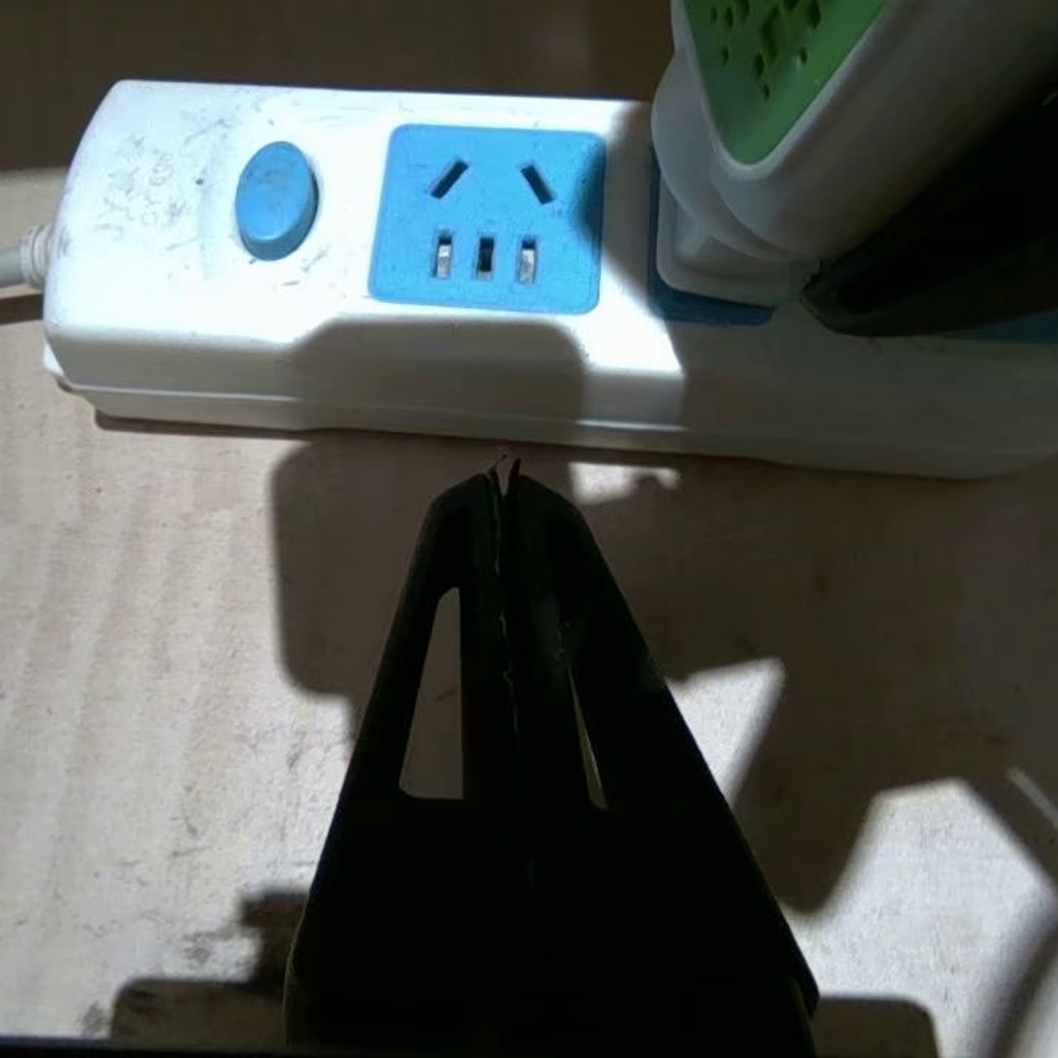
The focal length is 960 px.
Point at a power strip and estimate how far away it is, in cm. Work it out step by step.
Location: (356, 354)
Endpoints: (603, 447), (627, 102)
Size in pixels = √((627 - 603)² + (447 - 102)²) = 346 px
True size ≈ 5.1 cm
Distance from the camera = focal length · true size / size in pixels = 960 · 5.1 / 346 = 14.2 cm
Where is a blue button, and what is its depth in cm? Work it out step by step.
Location: (276, 200)
Endpoints: (269, 261), (284, 143)
Size in pixels = √((284 - 269)² + (261 - 143)²) = 119 px
True size ≈ 1.8 cm
Distance from the camera = focal length · true size / size in pixels = 960 · 1.8 / 119 = 14.5 cm
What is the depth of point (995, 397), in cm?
13.3
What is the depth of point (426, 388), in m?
0.146
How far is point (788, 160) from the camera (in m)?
0.095
